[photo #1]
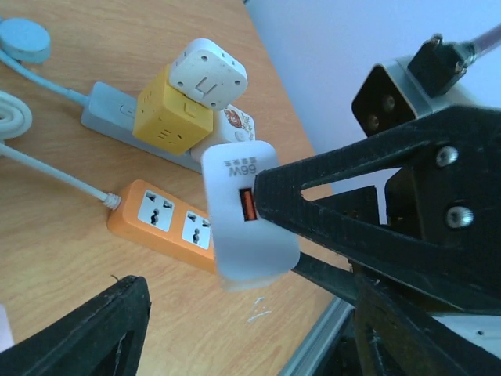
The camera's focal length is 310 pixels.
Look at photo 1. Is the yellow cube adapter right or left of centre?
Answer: left
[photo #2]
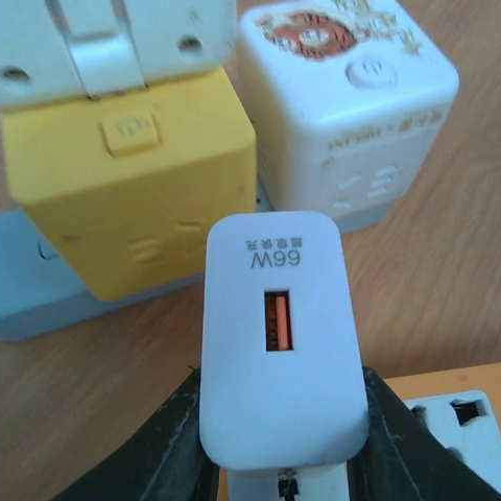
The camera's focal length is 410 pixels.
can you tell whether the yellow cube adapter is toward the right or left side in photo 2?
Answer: left
